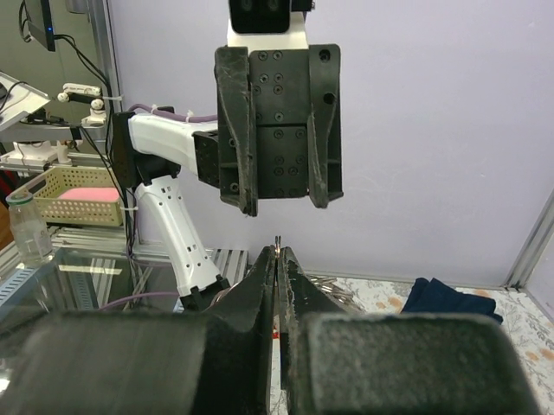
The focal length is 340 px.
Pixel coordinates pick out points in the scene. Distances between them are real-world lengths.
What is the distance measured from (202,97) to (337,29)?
30.2cm

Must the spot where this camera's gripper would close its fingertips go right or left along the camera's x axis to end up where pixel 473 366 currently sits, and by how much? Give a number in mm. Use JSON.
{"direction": "right", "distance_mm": 19}

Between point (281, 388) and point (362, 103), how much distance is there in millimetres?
723

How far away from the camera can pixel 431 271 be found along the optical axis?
2.998 ft

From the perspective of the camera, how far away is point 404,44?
659 mm

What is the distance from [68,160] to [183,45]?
886mm

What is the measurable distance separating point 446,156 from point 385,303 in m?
0.360

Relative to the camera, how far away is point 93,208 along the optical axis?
919mm

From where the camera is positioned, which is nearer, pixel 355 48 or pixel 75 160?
pixel 355 48

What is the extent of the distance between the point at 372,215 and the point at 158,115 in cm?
55.8

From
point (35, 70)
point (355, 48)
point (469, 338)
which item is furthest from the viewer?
point (35, 70)

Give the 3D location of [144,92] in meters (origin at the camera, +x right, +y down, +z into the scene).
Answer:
(-0.286, -0.253, 0.713)

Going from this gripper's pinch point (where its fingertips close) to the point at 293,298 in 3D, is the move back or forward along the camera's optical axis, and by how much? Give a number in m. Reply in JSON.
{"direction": "back", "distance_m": 0.060}

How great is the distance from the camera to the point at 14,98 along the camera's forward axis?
56.6cm

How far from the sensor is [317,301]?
3.36 inches

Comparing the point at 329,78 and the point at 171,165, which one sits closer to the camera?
the point at 329,78

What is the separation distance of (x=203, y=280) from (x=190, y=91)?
0.405 m

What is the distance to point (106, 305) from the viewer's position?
69.9cm

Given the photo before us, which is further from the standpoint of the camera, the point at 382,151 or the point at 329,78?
the point at 382,151

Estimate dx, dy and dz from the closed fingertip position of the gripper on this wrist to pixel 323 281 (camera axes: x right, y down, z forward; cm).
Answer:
(10.6, 15.3, 68.0)

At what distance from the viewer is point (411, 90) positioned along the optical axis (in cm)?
69.9

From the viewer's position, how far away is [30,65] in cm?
212.3

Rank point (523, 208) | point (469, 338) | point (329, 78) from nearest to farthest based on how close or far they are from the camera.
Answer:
point (469, 338) → point (329, 78) → point (523, 208)

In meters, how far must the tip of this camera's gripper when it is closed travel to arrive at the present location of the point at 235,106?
0.100

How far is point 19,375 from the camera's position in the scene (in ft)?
0.102

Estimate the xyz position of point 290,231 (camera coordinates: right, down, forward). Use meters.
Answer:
(0.027, 0.051, 0.872)

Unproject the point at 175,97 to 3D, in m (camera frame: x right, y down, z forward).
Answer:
(-0.222, -0.243, 0.717)
